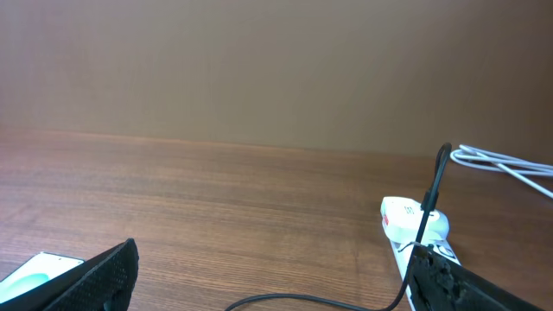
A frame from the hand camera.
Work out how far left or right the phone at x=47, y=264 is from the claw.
256 millimeters left
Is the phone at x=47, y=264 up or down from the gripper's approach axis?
Down
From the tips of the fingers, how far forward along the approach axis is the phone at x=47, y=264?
About 159 millimeters
